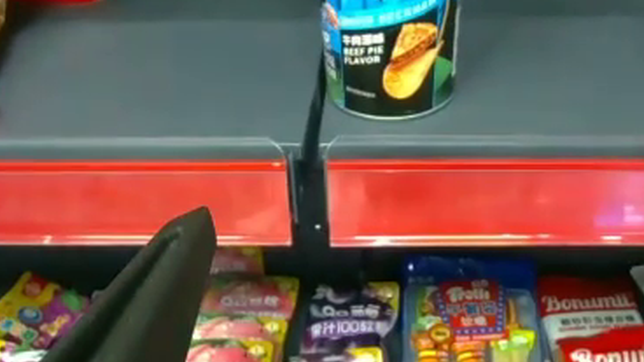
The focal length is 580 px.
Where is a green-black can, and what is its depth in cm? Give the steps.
Pixel: (389, 20)
Endpoints: (321, 26), (457, 26)
Span in the image = 457 - 321 = 136 px
True span ≈ 6.2 cm
Distance from the camera = focal length * true span / span in the image = 580 * 6.2 / 136 = 26.4 cm
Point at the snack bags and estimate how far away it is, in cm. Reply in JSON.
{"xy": [476, 352], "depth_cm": 63.6}
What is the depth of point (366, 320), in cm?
67.9
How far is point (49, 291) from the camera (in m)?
0.724
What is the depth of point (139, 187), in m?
0.273
